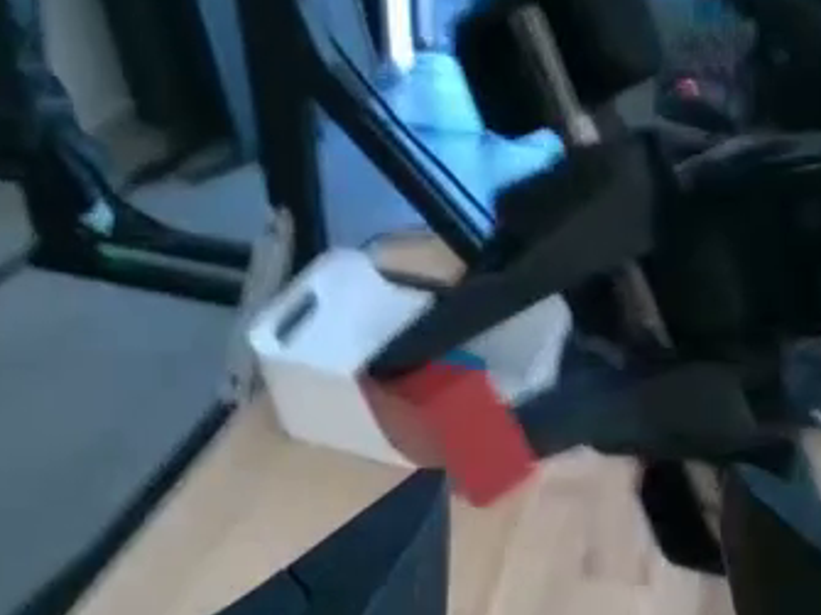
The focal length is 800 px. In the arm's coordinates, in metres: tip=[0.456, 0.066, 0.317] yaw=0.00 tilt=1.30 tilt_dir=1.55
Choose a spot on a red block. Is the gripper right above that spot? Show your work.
Red block: pixel (466, 430)
Where the gripper would land: below the picture
Gap right in the picture ≈ -0.020 m
Gap up in the picture ≈ 0.061 m
Picture right, in the arm's axes = (cos(yaw), sin(yaw)) = (cos(0.00), sin(0.00)) = (1.000, 0.000)
Picture up, in the arm's axes = (-sin(yaw), cos(yaw)) = (0.000, 1.000)
Move = gap right · picture right + gap up · picture up = -0.020 · (1.000, 0.000) + 0.061 · (0.000, 1.000) = (-0.020, 0.061) m
New position = tip + move = (0.456, 0.066) + (-0.020, 0.061) = (0.436, 0.127) m
Distance to move = √((-0.020)² + 0.061²) = 0.064 m
Lined up (within 0.02 m)? 0.064 ≥ 0.02, so no
